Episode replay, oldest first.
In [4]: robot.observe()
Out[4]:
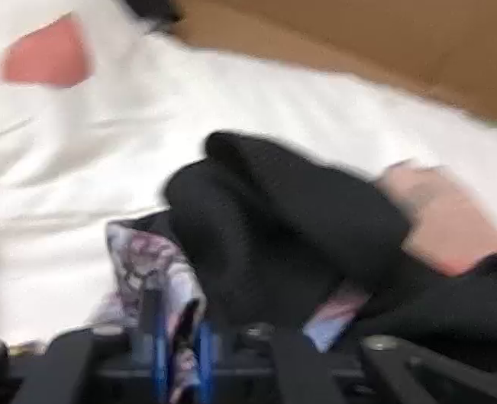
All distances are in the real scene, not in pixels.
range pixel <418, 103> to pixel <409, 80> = 8.8 cm
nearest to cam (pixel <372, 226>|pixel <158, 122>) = pixel <372, 226>
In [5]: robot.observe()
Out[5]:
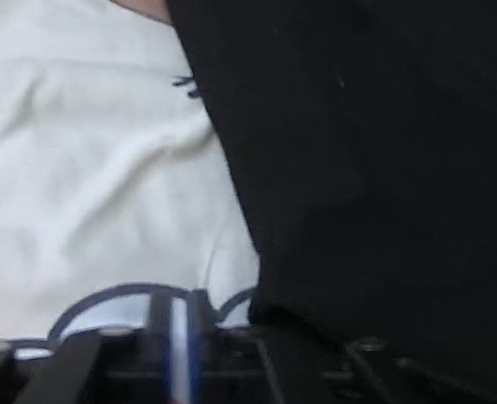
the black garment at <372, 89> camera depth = 24.8 cm
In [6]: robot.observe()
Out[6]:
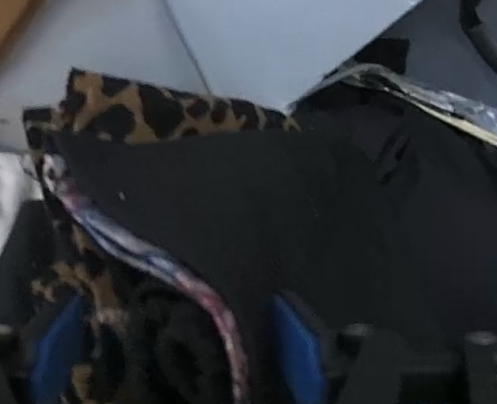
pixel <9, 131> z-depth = 28.8 cm
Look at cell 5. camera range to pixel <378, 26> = 26.9 cm
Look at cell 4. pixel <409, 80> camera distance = 58.2 cm
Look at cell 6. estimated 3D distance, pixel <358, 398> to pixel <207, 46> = 25.4 cm
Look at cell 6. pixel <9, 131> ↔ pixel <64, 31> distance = 7.0 cm
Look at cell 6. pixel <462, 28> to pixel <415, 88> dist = 10.5 cm
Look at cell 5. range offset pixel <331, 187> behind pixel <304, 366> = 12.2 cm
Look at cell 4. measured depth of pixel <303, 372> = 9.0 cm
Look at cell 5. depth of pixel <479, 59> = 30.4 cm
